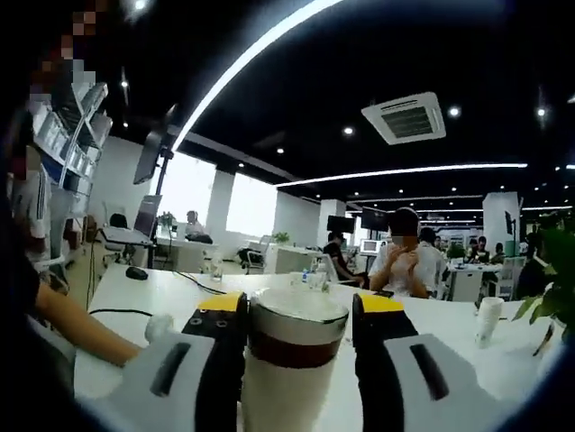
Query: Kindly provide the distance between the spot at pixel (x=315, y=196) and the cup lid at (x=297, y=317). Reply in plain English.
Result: 5.72m
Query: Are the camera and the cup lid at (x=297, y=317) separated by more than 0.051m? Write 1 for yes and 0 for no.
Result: 1
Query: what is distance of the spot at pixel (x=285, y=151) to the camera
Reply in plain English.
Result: The camera is 3.96m from the spot at pixel (x=285, y=151).
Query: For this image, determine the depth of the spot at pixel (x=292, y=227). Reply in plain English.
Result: It's 5.53m away.
